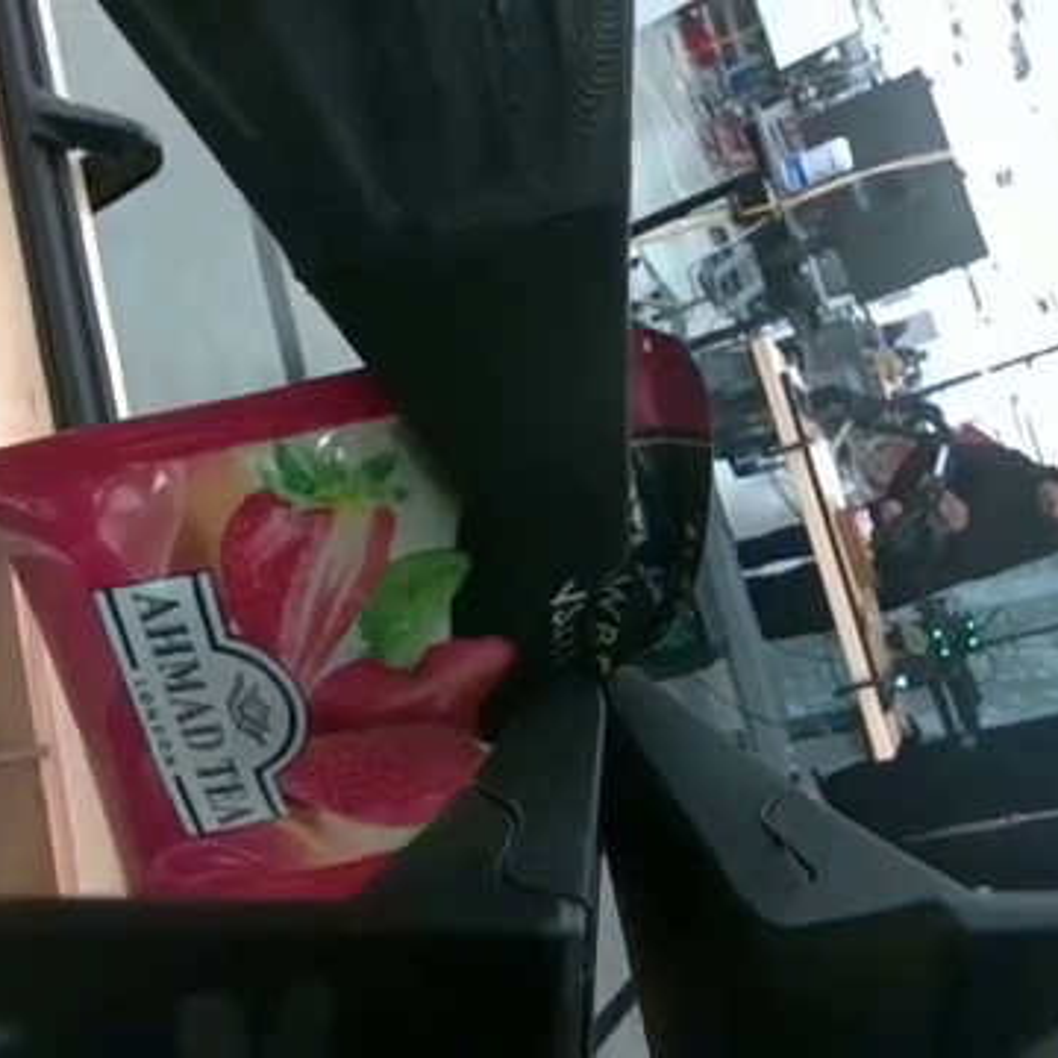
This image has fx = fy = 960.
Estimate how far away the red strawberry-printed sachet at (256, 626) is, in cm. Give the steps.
Physical size ~ 4.7 cm
Opposite edges: (70, 708), (453, 540)
Size in pixels = sqrt((453 - 70)**2 + (708 - 540)**2) = 418 px
Depth = focal length * physical size / size in pixels = 960 * 4.7 / 418 = 10.8 cm
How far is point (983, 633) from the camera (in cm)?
318.8
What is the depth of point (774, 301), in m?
3.341
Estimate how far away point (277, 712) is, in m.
0.106
